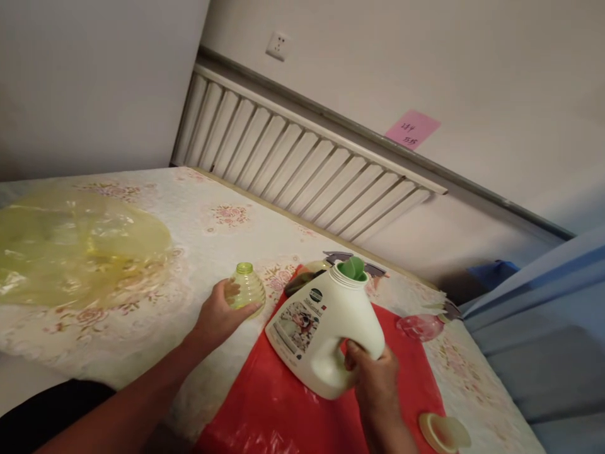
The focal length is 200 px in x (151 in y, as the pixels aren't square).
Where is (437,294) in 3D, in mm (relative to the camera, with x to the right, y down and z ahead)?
(665, 449, 1060)

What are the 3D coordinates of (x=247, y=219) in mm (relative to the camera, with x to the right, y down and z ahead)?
(-223, -40, 795)

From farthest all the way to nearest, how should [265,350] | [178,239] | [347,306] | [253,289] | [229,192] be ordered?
[229,192], [178,239], [265,350], [253,289], [347,306]

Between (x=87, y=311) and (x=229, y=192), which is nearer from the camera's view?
(x=87, y=311)

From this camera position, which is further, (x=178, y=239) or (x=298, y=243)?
(x=298, y=243)

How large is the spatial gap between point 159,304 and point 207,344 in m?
0.18

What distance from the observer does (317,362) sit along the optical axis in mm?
336

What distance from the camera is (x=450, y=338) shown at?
2.505 ft

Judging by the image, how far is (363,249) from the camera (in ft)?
3.76

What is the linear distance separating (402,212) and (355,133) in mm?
506

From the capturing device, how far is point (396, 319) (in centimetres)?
69.1

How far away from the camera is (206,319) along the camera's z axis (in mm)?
296

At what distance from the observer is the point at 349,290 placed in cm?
30.7

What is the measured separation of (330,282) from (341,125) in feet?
2.75

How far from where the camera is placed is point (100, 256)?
1.290 feet

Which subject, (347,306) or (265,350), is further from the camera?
(265,350)

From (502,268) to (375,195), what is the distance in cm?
72.4

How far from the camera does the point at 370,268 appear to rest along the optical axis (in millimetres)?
537

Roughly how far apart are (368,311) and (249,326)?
263mm

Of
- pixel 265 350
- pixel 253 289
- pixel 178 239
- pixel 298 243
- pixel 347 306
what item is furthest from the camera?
pixel 298 243

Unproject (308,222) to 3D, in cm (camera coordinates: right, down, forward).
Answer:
(2.8, -2.9, 105.8)

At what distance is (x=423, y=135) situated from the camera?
0.82 m

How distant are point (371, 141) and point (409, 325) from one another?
2.885ft
